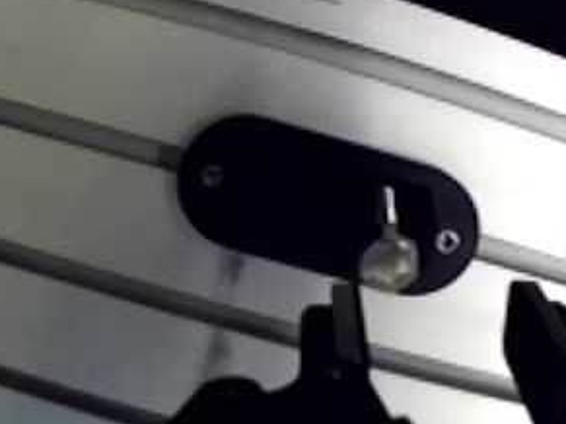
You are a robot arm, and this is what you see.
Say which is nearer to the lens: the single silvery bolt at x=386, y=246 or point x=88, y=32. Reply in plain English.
When the single silvery bolt at x=386, y=246 and point x=88, y=32 are compared by distance to the camera, the closer is the single silvery bolt at x=386, y=246.
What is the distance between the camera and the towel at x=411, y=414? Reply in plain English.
No towel in view, so I can't say.
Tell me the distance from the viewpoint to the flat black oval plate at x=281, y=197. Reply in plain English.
The image puts the flat black oval plate at x=281, y=197 at a depth of 24.7cm.
